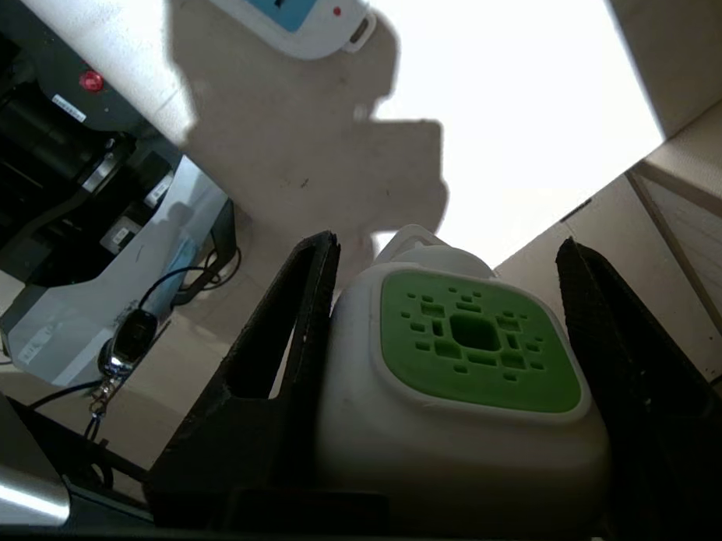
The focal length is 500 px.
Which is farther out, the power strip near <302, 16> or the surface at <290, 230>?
the surface at <290, 230>
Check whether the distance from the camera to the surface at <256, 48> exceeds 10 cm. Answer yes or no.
yes
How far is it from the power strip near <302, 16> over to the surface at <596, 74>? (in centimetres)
15.2 cm
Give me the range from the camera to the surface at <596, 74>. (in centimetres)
24.6 cm
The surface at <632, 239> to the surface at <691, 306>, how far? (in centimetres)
35.2 cm
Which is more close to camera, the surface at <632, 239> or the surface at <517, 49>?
the surface at <517, 49>
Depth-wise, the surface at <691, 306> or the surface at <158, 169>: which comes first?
the surface at <158, 169>
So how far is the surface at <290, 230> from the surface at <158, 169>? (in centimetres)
66.4 cm
